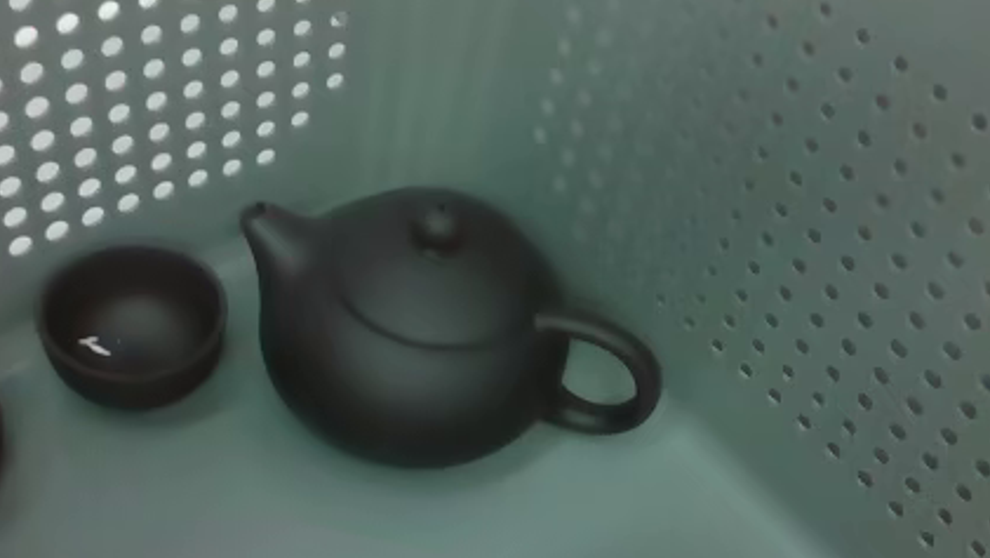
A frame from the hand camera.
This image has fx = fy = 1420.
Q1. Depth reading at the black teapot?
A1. 0.338 metres.

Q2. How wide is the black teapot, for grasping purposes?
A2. 0.081 metres.

